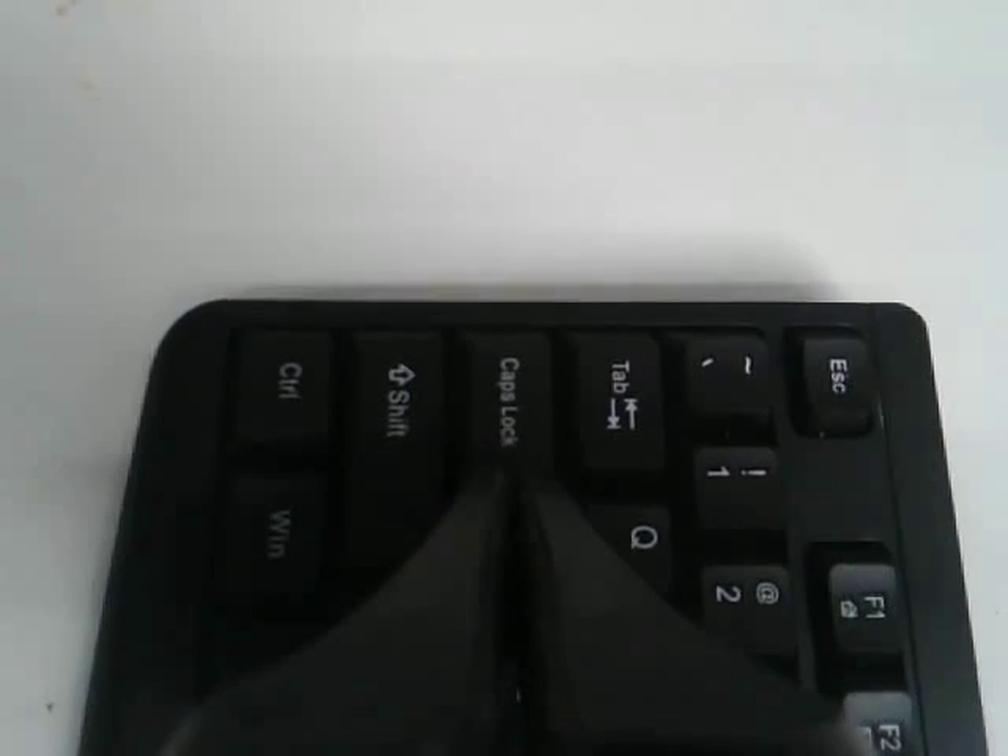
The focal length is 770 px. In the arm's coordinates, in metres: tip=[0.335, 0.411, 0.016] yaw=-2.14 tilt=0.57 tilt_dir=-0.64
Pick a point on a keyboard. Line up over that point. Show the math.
Keyboard: at (741, 449)
Going straight down, the gripper lands at: (500, 555)
Offset right in the image ≈ 0.039 m
Offset up in the image ≈ 0.019 m
Image right, in the arm's axes = (cos(yaw), sin(yaw)) = (cos(-2.14), sin(-2.14)) = (-0.539, -0.842)
Image up, in the arm's axes = (-sin(yaw), cos(yaw)) = (0.842, -0.539)
Move = offset right × image right + offset up × image up = 0.039 × (-0.539, -0.842) + 0.019 × (0.842, -0.539) = (-0.005, -0.043) m
New position = tip + move = (0.335, 0.411) + (-0.005, -0.043) = (0.330, 0.368) m
Distance to move = √((-0.005)² + (-0.043)²) = 0.043 m
Lined up before moving (within 0.02 m)? 0.043 ≥ 0.02, so no
